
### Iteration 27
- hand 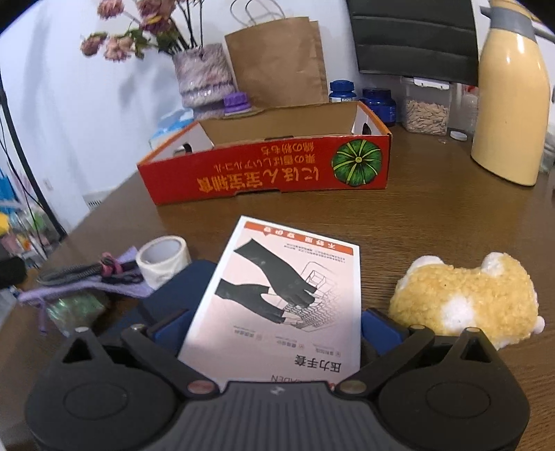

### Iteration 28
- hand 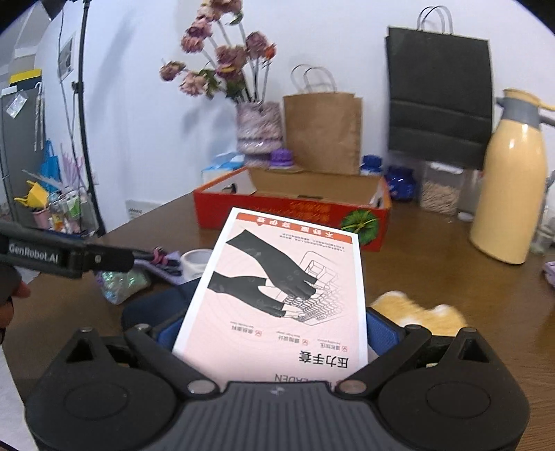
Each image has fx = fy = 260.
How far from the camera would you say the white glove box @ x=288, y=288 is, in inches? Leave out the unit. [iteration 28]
5.2

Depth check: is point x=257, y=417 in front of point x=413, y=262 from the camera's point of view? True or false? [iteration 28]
true

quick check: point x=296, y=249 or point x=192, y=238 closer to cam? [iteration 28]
point x=296, y=249

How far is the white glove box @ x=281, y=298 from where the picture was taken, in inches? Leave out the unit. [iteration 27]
5.1

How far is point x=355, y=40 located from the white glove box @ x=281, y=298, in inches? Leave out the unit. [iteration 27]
19.4

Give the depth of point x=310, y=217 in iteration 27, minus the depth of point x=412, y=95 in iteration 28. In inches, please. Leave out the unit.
-6.6

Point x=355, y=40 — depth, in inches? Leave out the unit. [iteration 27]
13.7

